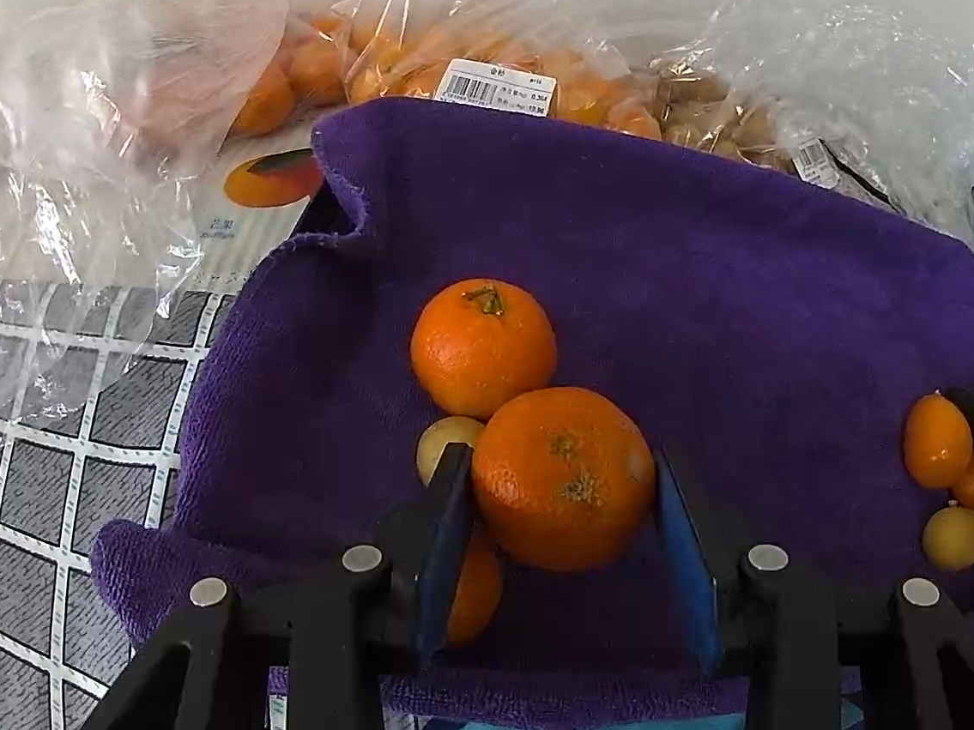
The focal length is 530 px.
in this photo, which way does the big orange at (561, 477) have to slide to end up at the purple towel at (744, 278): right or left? right
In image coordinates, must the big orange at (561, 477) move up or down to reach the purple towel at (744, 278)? up
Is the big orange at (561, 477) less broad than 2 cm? no
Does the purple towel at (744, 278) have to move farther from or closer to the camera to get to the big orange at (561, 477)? closer
